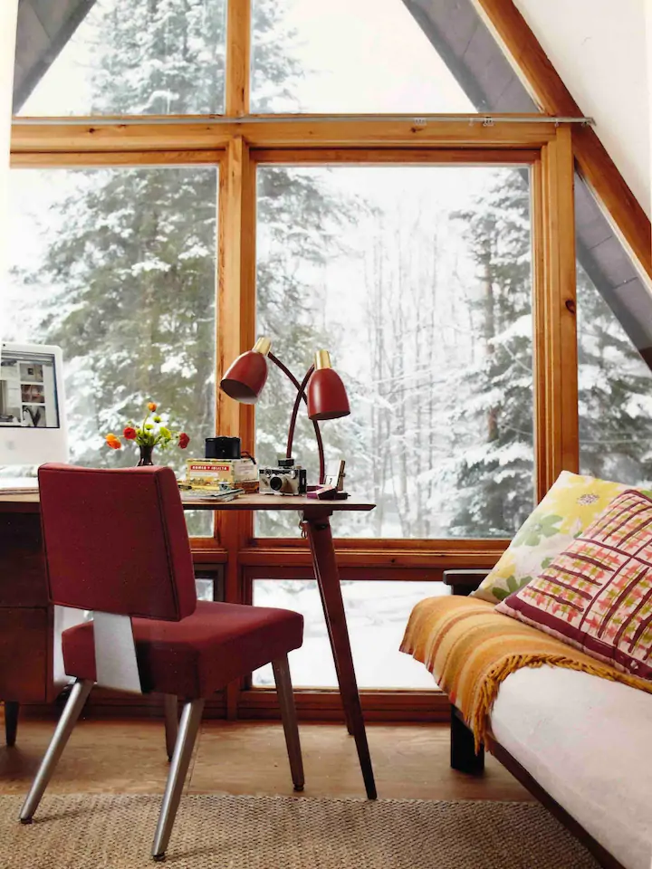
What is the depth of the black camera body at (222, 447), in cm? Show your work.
Edges: (204, 447), (240, 447)
Physical span ≈ 10.9 cm
Span in the image = 240 - 204 = 36 px
Focal length ≈ 770 px
Depth = focal length · physical span / span in the image = 770 · 10.9 / 36 = 233.1 cm
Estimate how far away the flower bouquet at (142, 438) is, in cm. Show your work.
Edges: (105, 445), (157, 405)
Physical span ≈ 20.1 cm
Span in the image = √((157 - 105)² + (445 - 405)²) = 66 px
Depth = focal length · physical span / span in the image = 770 · 20.1 / 66 = 234.5 cm
